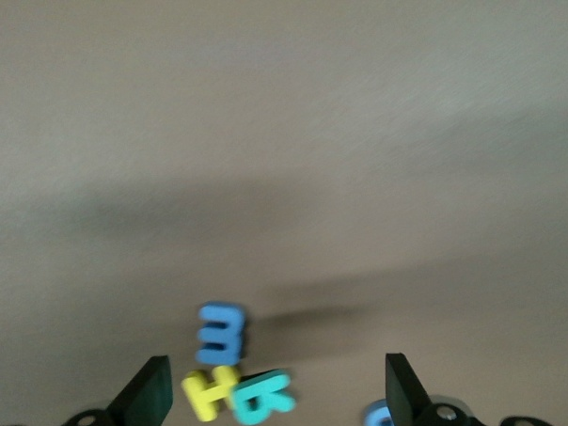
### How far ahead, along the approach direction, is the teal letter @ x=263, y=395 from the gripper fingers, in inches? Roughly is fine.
around 2 inches

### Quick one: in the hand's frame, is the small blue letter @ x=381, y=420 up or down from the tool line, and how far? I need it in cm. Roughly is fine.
down: 7 centimeters

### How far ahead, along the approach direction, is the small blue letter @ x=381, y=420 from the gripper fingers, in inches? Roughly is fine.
around 2 inches

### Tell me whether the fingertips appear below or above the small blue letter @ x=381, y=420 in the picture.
above

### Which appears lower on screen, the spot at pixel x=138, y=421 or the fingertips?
the spot at pixel x=138, y=421

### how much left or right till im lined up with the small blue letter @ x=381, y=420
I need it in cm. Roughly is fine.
right: 6 centimeters

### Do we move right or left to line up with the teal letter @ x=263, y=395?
left

